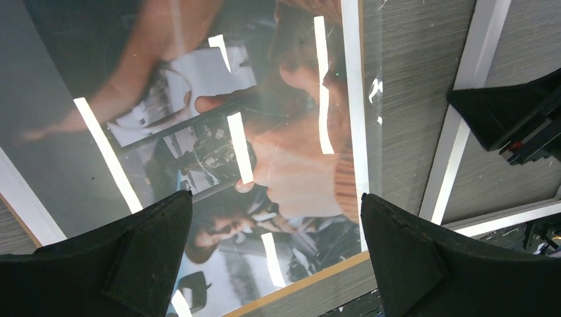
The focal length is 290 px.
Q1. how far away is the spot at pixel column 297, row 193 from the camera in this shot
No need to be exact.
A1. 29 cm

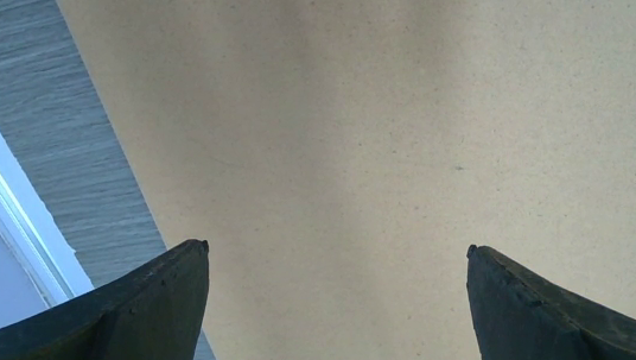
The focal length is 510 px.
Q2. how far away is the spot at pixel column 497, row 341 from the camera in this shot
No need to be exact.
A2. 12 cm

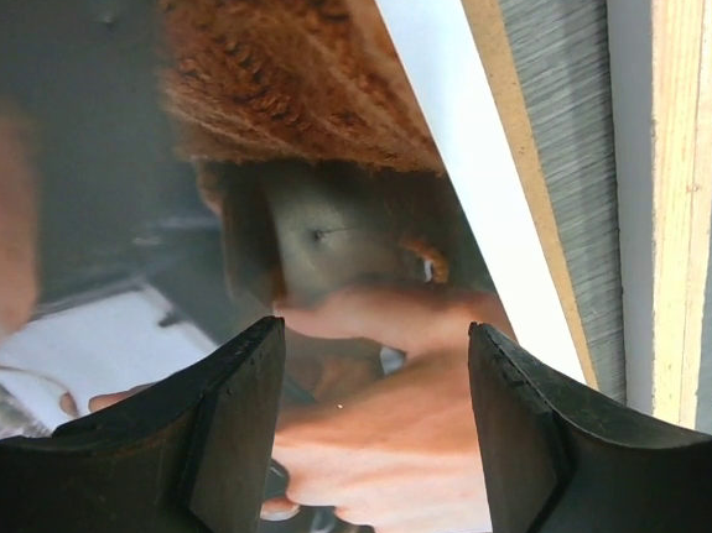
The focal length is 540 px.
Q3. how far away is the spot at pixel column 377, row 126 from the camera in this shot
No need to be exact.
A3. 13 cm

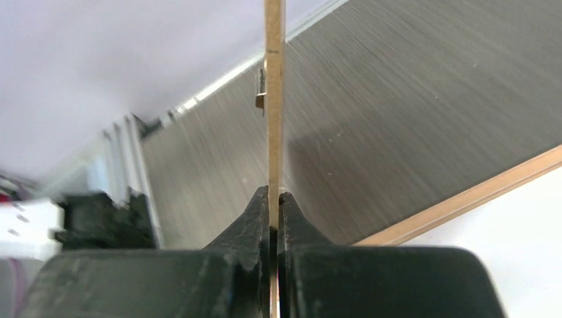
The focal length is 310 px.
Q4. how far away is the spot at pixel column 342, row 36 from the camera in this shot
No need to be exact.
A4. 56 cm

